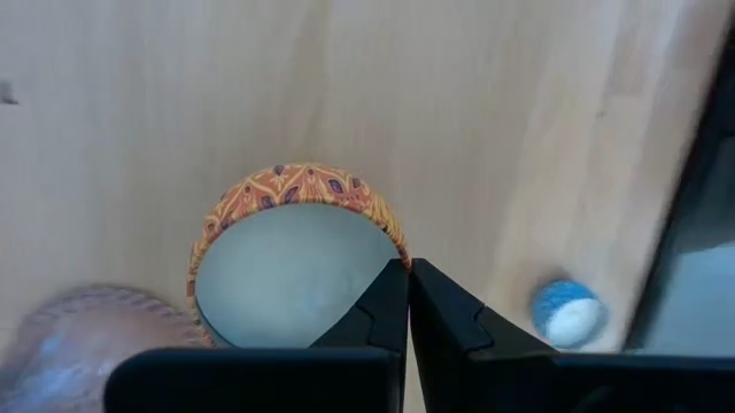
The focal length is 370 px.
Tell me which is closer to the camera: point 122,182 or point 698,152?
point 122,182

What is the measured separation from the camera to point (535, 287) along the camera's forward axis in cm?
34.5

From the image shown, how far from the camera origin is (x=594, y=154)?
30.6 cm

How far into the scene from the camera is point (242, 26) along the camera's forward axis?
0.779 ft

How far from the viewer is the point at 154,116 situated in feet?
0.813

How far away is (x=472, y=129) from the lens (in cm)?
28.3

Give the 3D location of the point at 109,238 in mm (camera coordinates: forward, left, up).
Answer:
(272, 193, -20)

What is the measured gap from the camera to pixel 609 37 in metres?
0.274

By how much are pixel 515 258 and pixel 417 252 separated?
0.299ft

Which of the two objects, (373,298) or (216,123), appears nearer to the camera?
(373,298)

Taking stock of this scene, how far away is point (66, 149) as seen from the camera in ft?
0.810

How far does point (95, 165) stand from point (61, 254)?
76 mm

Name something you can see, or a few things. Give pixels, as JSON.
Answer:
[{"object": "patterned holder", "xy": [298, 264]}]

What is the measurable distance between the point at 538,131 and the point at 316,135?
0.173 meters

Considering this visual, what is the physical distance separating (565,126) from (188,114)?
0.281m

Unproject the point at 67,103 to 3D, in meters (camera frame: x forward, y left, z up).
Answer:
(0.238, 0.197, 0.069)

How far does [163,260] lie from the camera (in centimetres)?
28.3

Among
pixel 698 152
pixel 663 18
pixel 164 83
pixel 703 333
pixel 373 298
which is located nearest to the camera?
pixel 373 298
